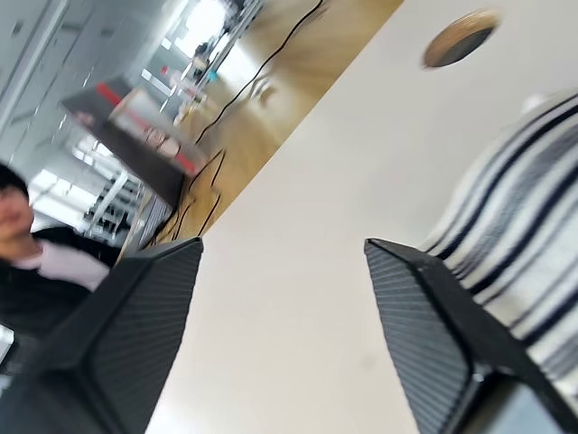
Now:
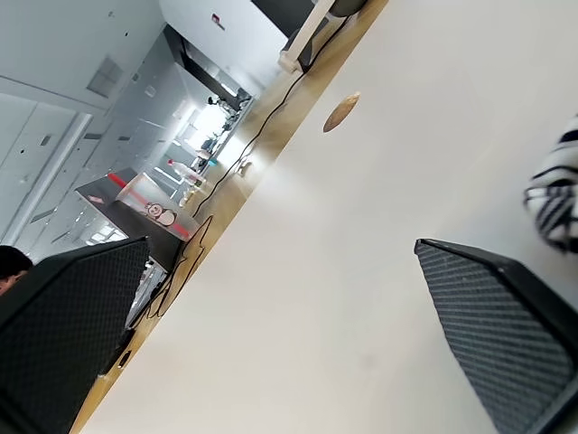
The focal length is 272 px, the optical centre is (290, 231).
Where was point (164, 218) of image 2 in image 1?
[167, 148]
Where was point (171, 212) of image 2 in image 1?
[174, 142]
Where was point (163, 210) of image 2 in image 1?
[165, 137]
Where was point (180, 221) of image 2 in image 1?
[184, 152]
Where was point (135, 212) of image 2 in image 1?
[133, 139]
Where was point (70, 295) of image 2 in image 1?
on the gripper
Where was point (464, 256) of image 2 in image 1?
on the gripper
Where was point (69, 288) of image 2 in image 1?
on the gripper
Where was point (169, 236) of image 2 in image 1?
[172, 169]
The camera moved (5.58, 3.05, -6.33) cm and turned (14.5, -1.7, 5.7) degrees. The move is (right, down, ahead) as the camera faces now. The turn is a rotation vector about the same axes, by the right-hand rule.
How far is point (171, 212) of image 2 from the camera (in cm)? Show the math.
Same point in image 1: (174, 142)
Lens distortion: small
Corrected for the turn = (174, 142) rotated by (-14.5, 1.7, -5.7) degrees = (184, 225)
Parallax in x = 184 - 171 = 13 px
Pixels from centre = 184 - 290 = -106 px
Depth = (focal length × move right - pixels from centre × move ahead) / parallax = (272 × 5.58 - (-106) × (-6.33)) / 13 = (1517.76 - 670.98) / 13 = 846.78 / 13 = 65.1 cm
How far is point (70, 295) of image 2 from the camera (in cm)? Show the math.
Same point in image 1: it moves with the camera, so can't triangulate
Estimated depth ≈ 6.0 cm
